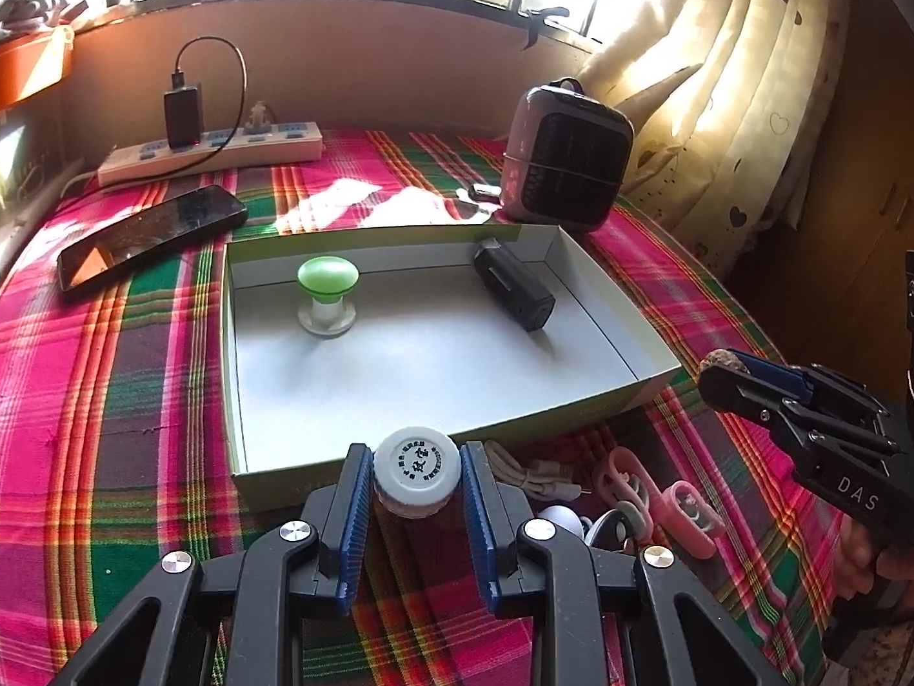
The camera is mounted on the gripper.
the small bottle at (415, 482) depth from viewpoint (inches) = 4
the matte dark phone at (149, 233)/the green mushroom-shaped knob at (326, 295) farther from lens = matte dark phone
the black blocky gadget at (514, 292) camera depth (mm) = 239
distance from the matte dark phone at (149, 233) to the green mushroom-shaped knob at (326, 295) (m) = 0.17
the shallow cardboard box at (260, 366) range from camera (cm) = 19
